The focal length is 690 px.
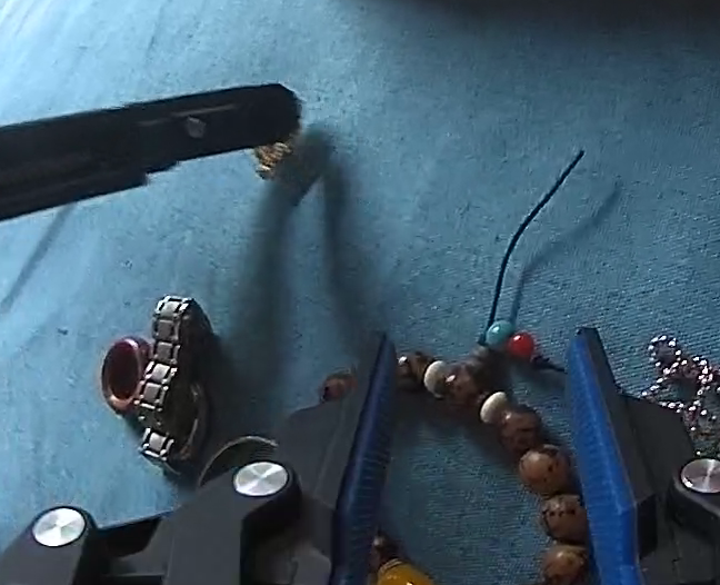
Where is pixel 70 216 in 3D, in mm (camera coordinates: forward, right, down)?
(297, -135, -30)

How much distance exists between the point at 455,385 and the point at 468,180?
2.20 inches

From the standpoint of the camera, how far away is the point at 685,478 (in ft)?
0.252

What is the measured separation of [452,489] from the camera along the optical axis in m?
0.160

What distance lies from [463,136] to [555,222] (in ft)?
0.128

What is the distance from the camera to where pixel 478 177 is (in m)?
0.176

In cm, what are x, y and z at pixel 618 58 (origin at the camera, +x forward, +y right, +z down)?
(16.0, 6.6, -6.0)

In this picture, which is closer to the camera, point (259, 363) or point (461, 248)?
point (461, 248)

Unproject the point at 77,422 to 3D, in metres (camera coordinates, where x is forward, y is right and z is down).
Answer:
(0.256, -0.114, 0.055)

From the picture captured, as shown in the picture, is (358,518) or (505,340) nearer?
(358,518)

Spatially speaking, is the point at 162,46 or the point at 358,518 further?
the point at 162,46

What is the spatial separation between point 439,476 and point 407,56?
0.124 m

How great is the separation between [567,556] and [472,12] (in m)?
0.154

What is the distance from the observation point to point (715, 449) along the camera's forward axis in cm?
12.5

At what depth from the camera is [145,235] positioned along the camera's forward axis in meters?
0.256

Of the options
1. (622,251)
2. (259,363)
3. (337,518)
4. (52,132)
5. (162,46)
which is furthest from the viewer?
(162,46)

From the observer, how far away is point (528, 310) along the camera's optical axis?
0.159 metres

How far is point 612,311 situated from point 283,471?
0.301 ft

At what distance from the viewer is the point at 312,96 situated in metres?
0.222

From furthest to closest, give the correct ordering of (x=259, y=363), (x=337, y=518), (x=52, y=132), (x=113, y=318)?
(x=113, y=318), (x=259, y=363), (x=52, y=132), (x=337, y=518)

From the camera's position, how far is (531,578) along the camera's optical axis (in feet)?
0.471

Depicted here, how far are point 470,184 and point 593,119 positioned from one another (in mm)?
37

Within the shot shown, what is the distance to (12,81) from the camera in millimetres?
400
